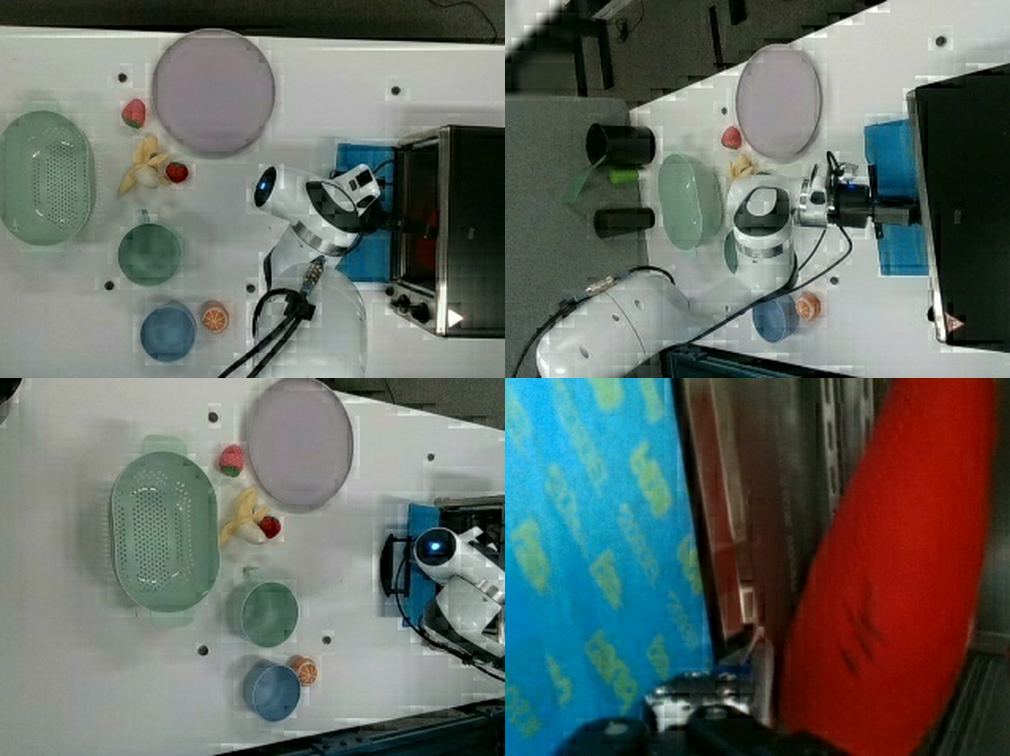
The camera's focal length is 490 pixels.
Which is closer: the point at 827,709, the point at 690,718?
point at 690,718
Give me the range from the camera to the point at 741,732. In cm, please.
9.6
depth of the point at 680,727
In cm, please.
10.9
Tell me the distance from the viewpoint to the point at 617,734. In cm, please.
9.6
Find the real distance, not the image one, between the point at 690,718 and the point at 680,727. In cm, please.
0.6
